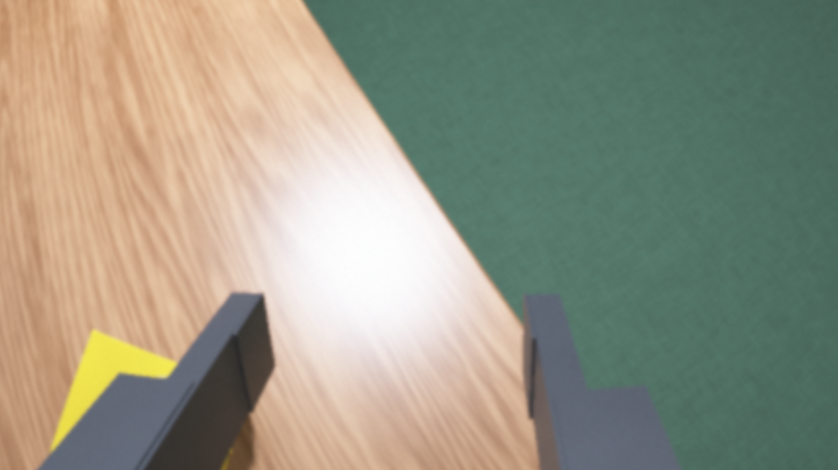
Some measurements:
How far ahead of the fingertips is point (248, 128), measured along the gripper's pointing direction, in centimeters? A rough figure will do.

Roughly 23 centimeters ahead of the tips.

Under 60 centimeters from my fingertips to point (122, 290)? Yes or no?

Yes

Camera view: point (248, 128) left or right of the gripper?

Left.

